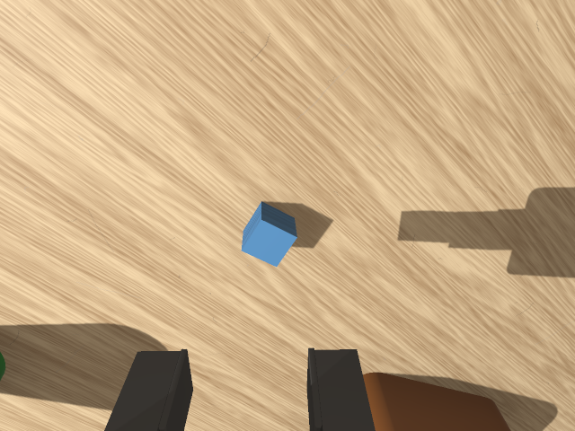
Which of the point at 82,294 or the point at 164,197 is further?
the point at 82,294

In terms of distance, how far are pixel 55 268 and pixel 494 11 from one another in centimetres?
25.9

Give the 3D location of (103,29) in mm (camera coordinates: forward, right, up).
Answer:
(171, -79, 80)

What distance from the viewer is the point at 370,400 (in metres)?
0.26

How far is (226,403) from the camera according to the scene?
0.29 meters

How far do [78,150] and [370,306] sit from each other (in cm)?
18.8

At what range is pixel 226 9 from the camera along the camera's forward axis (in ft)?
0.56

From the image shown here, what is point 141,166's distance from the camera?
0.657 feet

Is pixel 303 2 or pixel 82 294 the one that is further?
pixel 82 294

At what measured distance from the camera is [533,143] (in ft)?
0.67

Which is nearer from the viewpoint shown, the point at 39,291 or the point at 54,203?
the point at 54,203

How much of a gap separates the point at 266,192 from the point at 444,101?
3.91 inches

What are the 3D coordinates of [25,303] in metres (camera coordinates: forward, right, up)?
(0.236, -0.156, -0.053)

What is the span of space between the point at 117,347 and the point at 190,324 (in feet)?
0.17

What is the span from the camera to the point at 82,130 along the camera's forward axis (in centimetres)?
19.0

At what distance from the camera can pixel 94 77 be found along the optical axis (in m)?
0.18

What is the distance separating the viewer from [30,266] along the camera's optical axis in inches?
8.83
